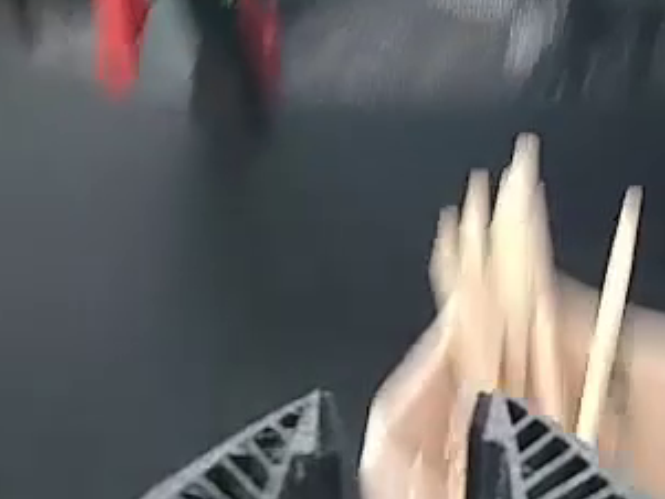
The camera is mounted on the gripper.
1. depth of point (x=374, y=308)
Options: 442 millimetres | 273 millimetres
442 millimetres
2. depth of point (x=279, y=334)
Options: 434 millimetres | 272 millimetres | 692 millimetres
434 millimetres
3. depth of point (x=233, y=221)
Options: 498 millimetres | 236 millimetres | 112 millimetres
498 millimetres
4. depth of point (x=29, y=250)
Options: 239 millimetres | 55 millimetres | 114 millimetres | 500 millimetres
500 millimetres
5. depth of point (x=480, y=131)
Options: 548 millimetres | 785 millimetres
548 millimetres
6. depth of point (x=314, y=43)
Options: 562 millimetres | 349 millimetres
562 millimetres
